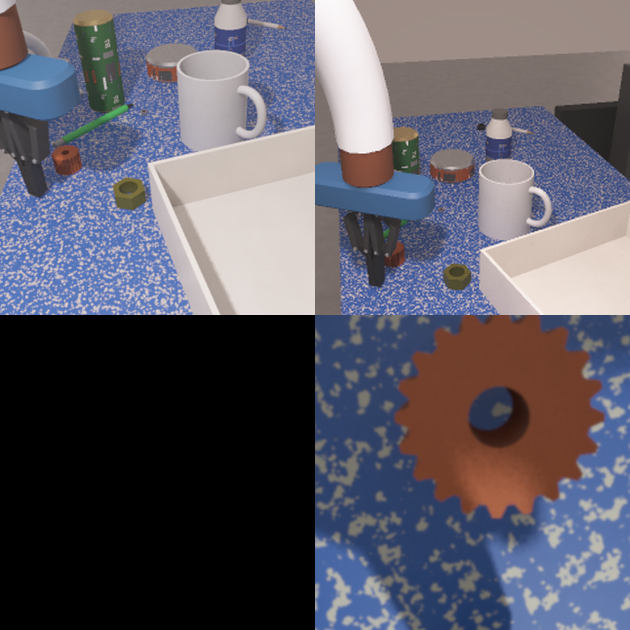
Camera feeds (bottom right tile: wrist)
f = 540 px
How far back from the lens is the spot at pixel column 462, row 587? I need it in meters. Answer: 0.114 meters.
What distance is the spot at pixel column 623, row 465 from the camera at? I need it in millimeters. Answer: 111 millimeters.
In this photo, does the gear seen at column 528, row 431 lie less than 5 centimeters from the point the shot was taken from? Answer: No.
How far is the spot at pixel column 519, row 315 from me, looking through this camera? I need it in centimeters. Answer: 10.4 centimeters.
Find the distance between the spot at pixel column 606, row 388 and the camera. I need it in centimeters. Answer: 10.7 centimeters.
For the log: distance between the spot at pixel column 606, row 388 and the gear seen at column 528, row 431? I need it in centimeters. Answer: 3.0 centimeters.
